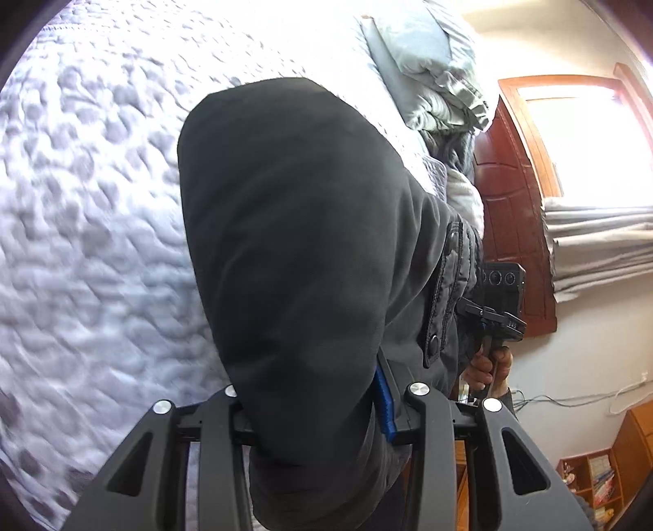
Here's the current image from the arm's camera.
> Which one is more distant from the lens: the spot at pixel (389, 400) or the wooden door seen at (510, 213)?
My answer is the wooden door seen at (510, 213).
> depth of the spot at pixel (201, 99) relative to the spot at pixel (211, 173), how much more
By about 3.6 in.
> Say how much deeper the spot at pixel (452, 108) sits than the spot at pixel (409, 432).
The spot at pixel (452, 108) sits 27.2 in further back.
> What distance separates the spot at pixel (291, 441) from the camera?
Looks like 2.7 in.
> How far into the scene is the spot at pixel (283, 401), counting from the camera?
That's 2.7 in.
> how far between the spot at pixel (389, 400) and the wooden door seen at (510, 213)
58.3 in
> If I drew a straight line from the spot at pixel (283, 401) to the spot at pixel (211, 173), how long would it be?
Roughly 2.9 in in a straight line.
